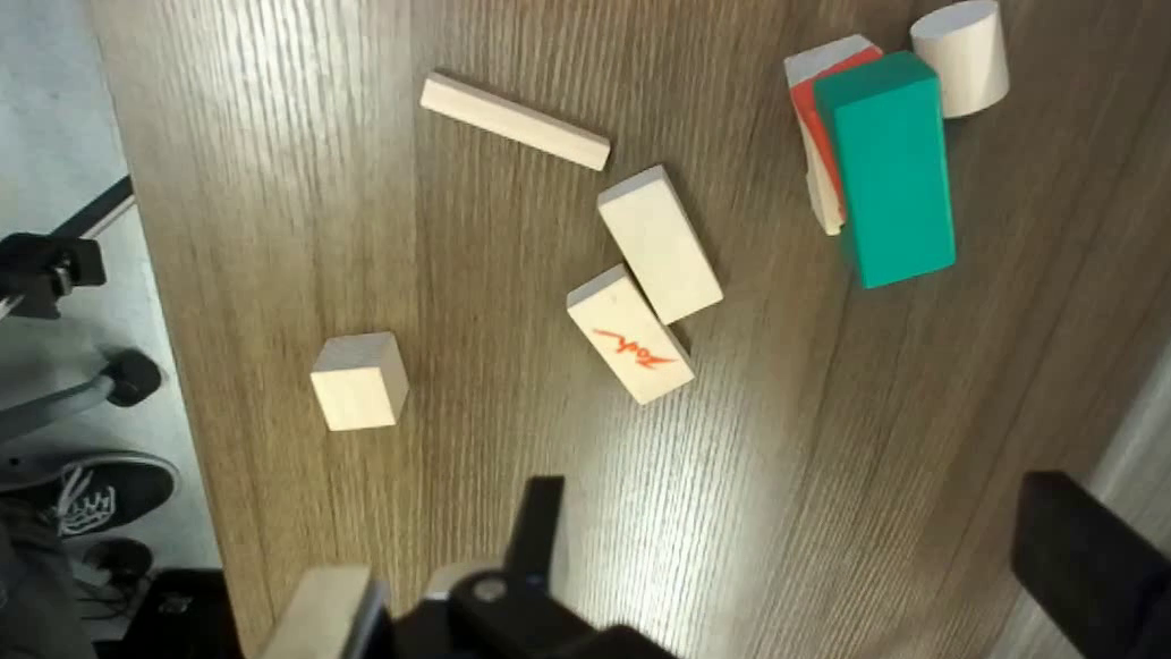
(1) What is the longest dimension of the teal-green rectangular block at (900,182)? Report lengths in inches.
Solution: 2.6 inches.
(2) real length of the plain flat pale wooden block at (661,247)? Report lengths in inches.
Solution: 2.5 inches.
(3) Let's figure out how wide the plain flat pale wooden block at (661,247) is. Report lengths in inches.
Solution: 1.2 inches.
(4) Quick one: is the teal-green rectangular block at (900,182) under 2 inches wide? Answer yes or no.
Solution: Yes.
(5) I want the one farther from the camera, the red scrawl or the pale wooden cylinder.
Solution: The red scrawl.
(6) how far away is the red scrawl at (625,345) from the plain flat pale wooden block at (661,247)
Report lengths in inches.
Solution: 1.9 inches.
(7) What's the z-distance of the plain flat pale wooden block at (661,247) from the camera? Report lengths in inches.
Solution: 13.2 inches.
